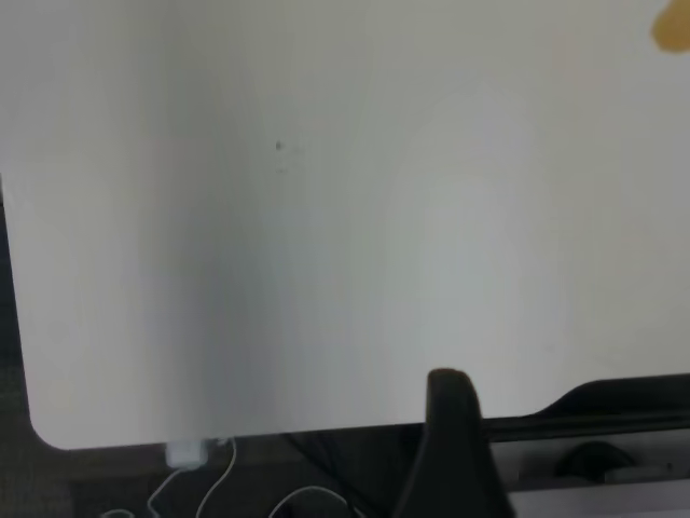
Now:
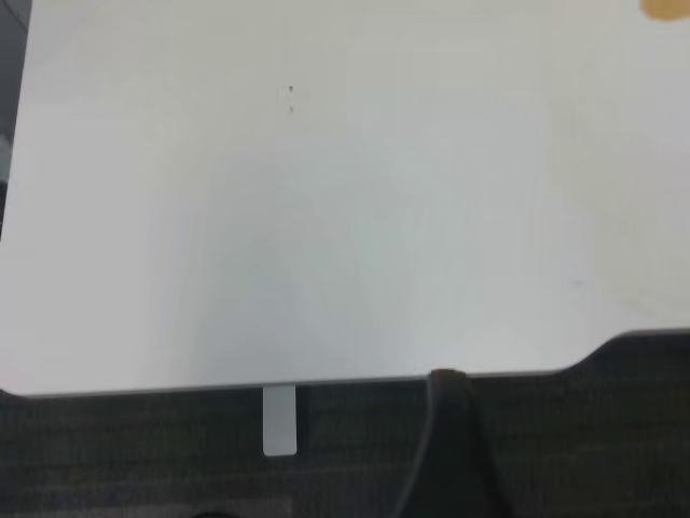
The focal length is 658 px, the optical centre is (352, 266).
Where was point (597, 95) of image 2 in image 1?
[581, 150]
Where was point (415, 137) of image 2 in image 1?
[399, 201]
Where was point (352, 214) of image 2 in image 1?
[340, 283]
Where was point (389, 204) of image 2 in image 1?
[375, 272]
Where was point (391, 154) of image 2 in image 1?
[377, 220]
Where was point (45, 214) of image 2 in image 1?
[51, 290]
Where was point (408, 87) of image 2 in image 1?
[392, 144]
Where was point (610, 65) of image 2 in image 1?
[598, 114]
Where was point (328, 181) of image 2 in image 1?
[316, 250]
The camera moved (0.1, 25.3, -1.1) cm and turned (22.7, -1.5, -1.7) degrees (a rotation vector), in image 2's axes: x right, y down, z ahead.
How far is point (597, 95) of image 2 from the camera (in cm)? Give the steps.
Match in image 1: (581, 150)
Lens distortion: small
Corrected for the turn = (581, 150) rotated by (-22.7, 1.5, 1.7) degrees = (603, 422)
Parallax in y = 422 - 95 = 327 px
Pixels from centre = 422 - 266 = 156 px
Depth = (focal length × move down - pixels from centre × move ahead) / parallax = (658 × 25.3 - 156 × (-1.1)) / 327 = (16647.4 - (-171.6)) / 327 = 16819 / 327 = 51.4 cm
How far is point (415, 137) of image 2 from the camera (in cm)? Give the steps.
Match in image 1: (399, 201)
Lens distortion: small
Corrected for the turn = (399, 201) rotated by (-22.7, 1.5, 1.7) degrees = (417, 470)
Parallax in y = 470 - 137 = 333 px
Pixels from centre = 470 - 266 = 204 px
Depth = (focal length × move down - pixels from centre × move ahead) / parallax = (658 × 25.3 - 204 × (-1.1)) / 333 = (16647.4 - (-224.4)) / 333 = 16871.8 / 333 = 50.7 cm
